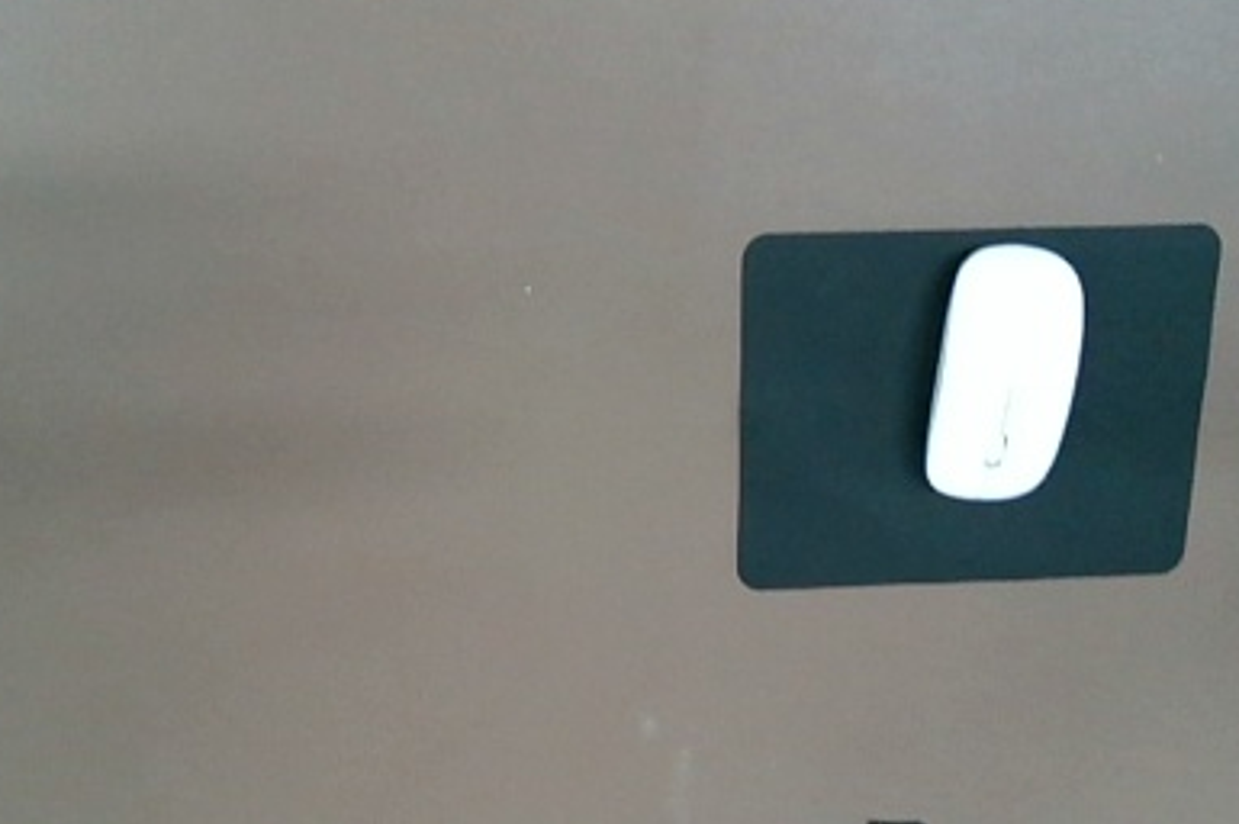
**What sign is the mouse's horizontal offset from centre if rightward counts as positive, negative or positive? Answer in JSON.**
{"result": "positive"}

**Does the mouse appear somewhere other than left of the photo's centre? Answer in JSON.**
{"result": "yes"}

